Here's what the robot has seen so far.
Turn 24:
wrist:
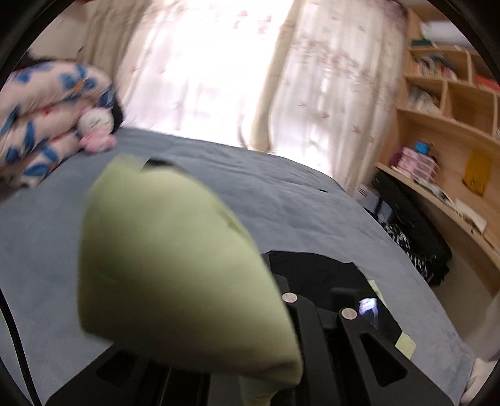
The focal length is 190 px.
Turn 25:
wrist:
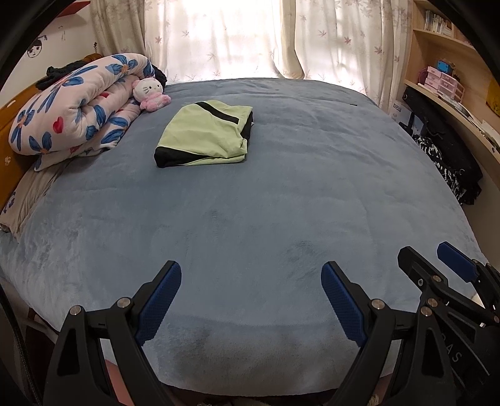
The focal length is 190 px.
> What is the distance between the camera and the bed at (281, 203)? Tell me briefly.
Somewhere near 37.2 cm.
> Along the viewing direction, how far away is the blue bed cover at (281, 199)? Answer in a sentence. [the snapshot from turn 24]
The blue bed cover at (281, 199) sits about 64.6 cm away.
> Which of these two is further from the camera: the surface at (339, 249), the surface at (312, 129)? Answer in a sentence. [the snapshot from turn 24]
That would be the surface at (312, 129).
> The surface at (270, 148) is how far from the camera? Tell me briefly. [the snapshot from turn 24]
Depth: 117.0 cm.
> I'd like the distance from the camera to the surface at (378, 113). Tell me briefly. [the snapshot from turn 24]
Roughly 100.3 cm from the viewpoint.
